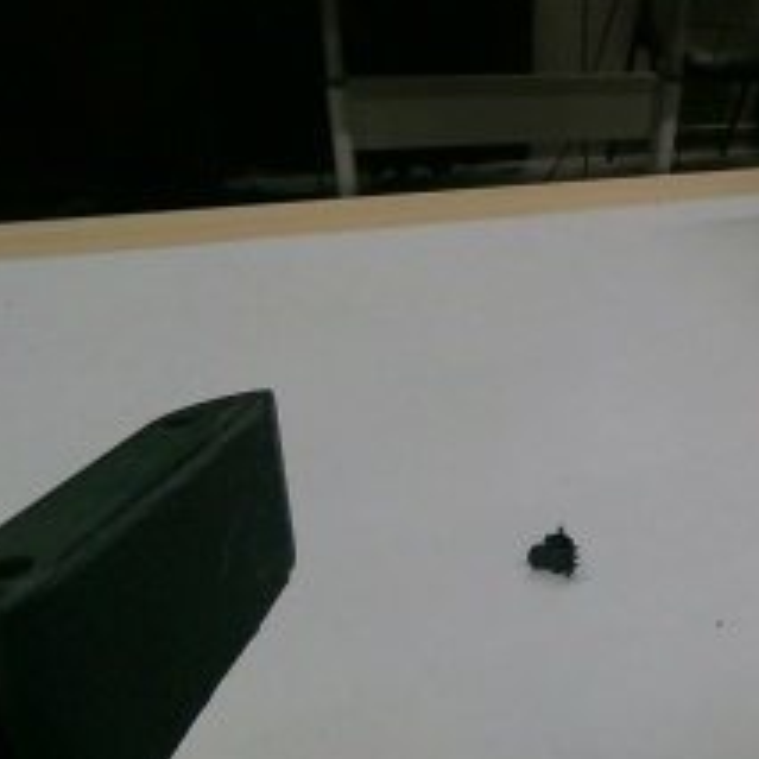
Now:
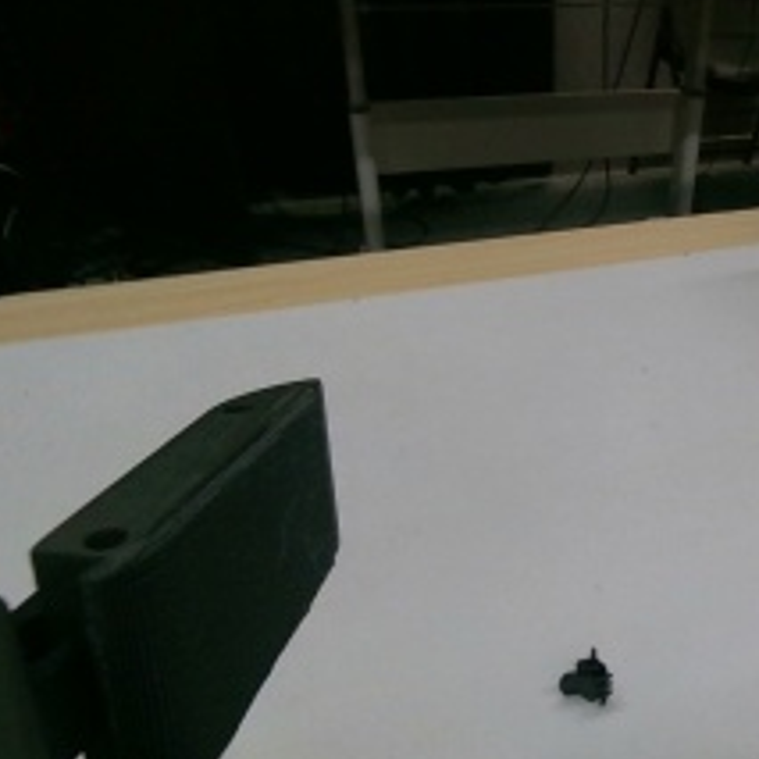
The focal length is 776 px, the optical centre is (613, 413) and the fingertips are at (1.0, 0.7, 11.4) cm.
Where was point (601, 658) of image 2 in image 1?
[567, 534]
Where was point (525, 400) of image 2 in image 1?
[499, 324]
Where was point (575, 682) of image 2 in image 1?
[543, 554]
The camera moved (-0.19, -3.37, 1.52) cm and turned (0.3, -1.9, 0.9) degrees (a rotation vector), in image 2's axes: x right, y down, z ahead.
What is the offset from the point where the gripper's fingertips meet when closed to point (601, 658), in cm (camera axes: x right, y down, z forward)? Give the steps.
In image 1: (567, 534)
Lens distortion: small
With the camera's turn undone = (567, 534) rotated by (-0.3, 1.9, -0.9) degrees = (595, 539)
Disparity in y = 539 - 658 = -119 px
Pixels from centre = 539 - 413 = 126 px
Depth = (focal length · move down - pixels from centre · move ahead) / disparity = (776 · (-3.37) - 126 · 1.52) / (-119) = (-2615.12 - 191.52) / (-119) = -2806.64 / (-119) = 23.6 cm
Right of the camera = (x - centre x) · depth / focal length = (601 - 613) · 23.6 / 776 = -0.4 cm
Down from the camera = (y - centre y) · depth / focal length = (658 - 413) · 23.6 / 776 = 7.5 cm
Offset = (right, down, depth) - fingertips = (-0.4, 7.5, 23.6) - (1.0, 0.7, 11.4) = (-1.4, 6.8, 12.2) cm
Between the fingers? no
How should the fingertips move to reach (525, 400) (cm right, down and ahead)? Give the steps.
In image 1: (499, 324)
Lens distortion: small
With the camera's turn undone = (499, 324) rotated by (-0.3, 1.9, -0.9) degrees = (524, 330)
Disparity in y = 330 - 400 = -70 px
Pixels from centre = 330 - 413 = -83 px
Depth = (focal length · move down - pixels from centre · move ahead) / disparity = (776 · (-3.37) - (-83) · 1.52) / (-70) = (-2615.12 - (-126.16)) / (-70) = -2488.96 / (-70) = 35.6 cm
Right of the camera = (x - centre x) · depth / focal length = (525 - 613) · 35.6 / 776 = -4.0 cm
Down from the camera = (y - centre y) · depth / focal length = (400 - 413) · 35.6 / 776 = -0.6 cm
Offset = (right, down, depth) - fingertips = (-4.0, -0.6, 35.6) - (1.0, 0.7, 11.4) = (-5.0, -1.3, 24.2) cm
Between the fingers? no
